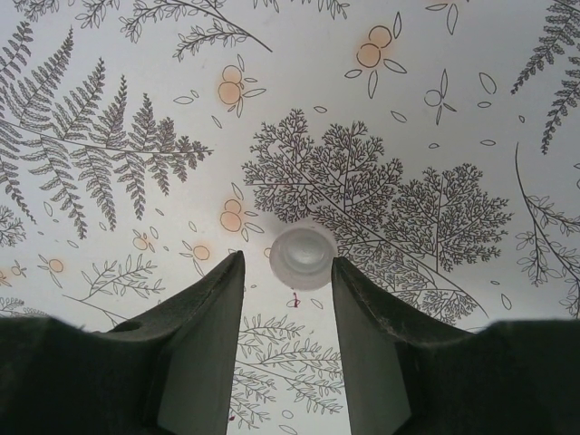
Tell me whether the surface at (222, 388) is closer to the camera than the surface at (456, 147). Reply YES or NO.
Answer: YES
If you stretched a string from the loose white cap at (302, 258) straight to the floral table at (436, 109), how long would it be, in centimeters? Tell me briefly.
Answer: About 8.9cm.
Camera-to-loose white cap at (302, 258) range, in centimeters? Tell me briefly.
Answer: Close to 17.4cm.
